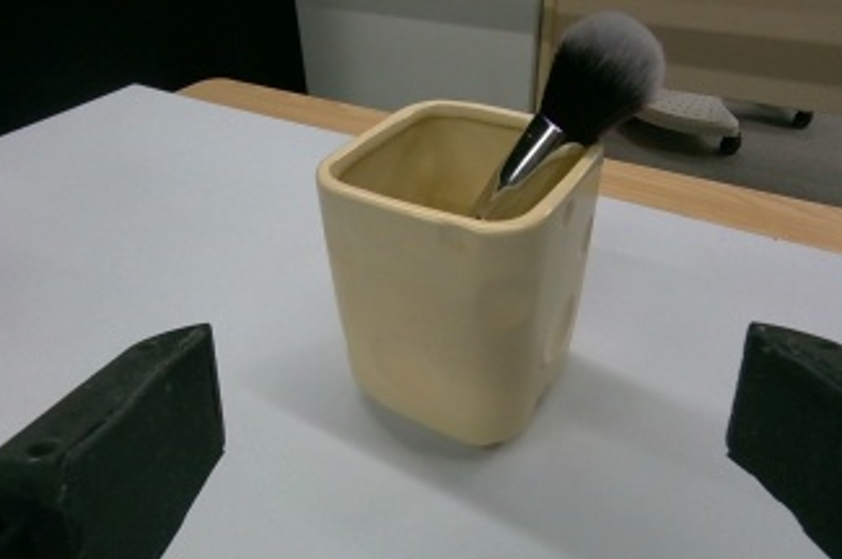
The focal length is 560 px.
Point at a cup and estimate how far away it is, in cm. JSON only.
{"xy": [457, 283], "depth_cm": 16.9}
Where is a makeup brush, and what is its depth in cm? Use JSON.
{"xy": [604, 81], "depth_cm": 16.9}
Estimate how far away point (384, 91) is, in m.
1.631
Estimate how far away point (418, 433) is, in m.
0.238
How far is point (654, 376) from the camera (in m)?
0.256
